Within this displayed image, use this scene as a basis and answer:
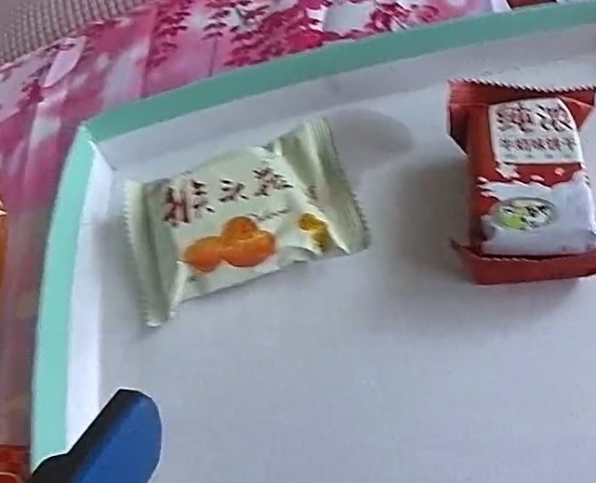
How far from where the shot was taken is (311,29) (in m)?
0.292

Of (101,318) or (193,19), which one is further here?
(193,19)

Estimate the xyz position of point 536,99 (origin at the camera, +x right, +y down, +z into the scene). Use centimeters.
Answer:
(8.9, -5.4, 19.8)

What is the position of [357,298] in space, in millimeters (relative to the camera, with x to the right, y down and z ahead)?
(20, 20, 196)

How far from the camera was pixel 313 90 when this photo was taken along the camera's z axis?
0.804 feet

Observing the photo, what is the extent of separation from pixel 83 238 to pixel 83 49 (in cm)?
17.8

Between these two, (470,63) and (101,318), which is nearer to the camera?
(101,318)

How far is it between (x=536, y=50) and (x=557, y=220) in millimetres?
112

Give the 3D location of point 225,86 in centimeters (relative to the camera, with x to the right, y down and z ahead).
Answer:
(-3.3, -6.6, 24.0)

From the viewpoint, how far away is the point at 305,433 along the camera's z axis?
0.570 ft

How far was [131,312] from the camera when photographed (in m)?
0.214

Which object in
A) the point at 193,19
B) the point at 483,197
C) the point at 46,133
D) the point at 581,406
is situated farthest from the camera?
the point at 193,19

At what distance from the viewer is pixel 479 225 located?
0.566 ft

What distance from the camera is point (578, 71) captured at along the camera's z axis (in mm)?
232

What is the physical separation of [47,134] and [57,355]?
0.157 m

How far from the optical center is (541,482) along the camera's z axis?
146 mm

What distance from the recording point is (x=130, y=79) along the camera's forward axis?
302 millimetres

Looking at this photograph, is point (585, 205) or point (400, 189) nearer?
point (585, 205)

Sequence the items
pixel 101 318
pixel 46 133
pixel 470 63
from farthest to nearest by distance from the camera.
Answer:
pixel 46 133 → pixel 470 63 → pixel 101 318

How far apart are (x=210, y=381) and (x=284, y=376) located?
0.026 m

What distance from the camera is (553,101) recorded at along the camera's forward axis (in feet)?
0.629

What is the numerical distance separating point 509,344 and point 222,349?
0.097 m

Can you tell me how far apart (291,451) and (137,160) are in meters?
0.152
